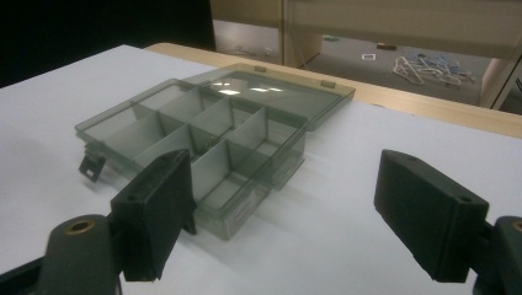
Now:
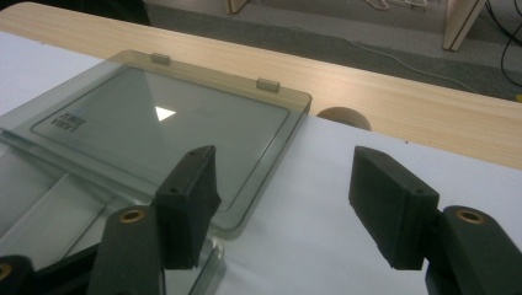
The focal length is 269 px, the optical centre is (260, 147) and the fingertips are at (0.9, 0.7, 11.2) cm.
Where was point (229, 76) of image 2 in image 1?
[304, 79]
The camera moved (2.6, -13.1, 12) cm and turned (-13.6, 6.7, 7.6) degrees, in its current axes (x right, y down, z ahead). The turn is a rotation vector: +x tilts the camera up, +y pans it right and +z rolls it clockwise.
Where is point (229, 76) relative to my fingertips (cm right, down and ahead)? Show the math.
Same point in image 1: (304, 79)
Lens distortion: small
Without the rotation = (304, 79) rotated by (13.6, -6.7, -7.6) degrees = (260, 3)
Parallax in y = 3 - 76 = -73 px
Pixels from centre = 3 - 147 = -144 px
Depth = (focal length * move down - pixels from centre * move ahead) / parallax = (269 * (-13.1) - (-144) * 12) / (-73) = (-3523.9 - (-1728)) / (-73) = -1795.9 / (-73) = 24.6 cm
Right of the camera = (x - centre x) * depth / focal length = (229 - 260) * 24.6 / 269 = -2.8 cm
Down from the camera = (y - centre y) * depth / focal length = (76 - 147) * 24.6 / 269 = -6.5 cm
From the fingertips = (right, down, depth) - fingertips = (-2.8, -6.5, 24.6) - (0.9, 0.7, 11.2) = (-3.7, -7.2, 13.4) cm
Would the fingertips close on that exact spot? no
